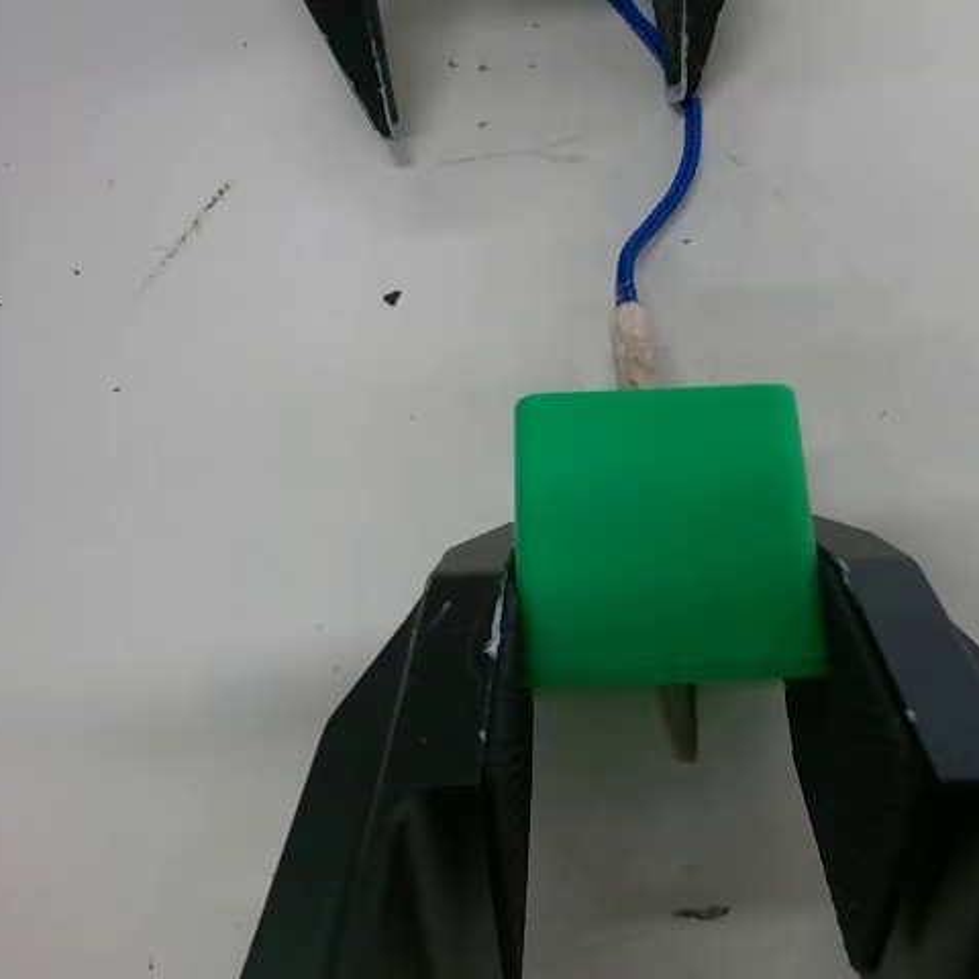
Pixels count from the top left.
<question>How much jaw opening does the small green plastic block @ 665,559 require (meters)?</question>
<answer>0.028 m.</answer>
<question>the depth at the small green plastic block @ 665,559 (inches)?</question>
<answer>2.9 in.</answer>
